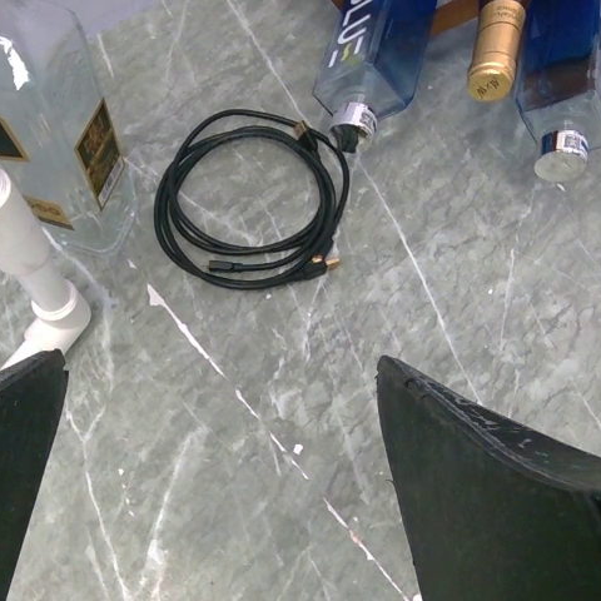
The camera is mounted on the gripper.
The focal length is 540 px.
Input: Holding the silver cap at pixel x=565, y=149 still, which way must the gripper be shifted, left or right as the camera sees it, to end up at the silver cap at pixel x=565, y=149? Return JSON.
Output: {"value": "right"}
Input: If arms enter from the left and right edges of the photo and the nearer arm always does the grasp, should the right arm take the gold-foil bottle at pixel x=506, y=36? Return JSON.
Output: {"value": "yes"}
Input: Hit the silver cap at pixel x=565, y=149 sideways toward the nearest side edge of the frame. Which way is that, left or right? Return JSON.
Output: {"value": "right"}
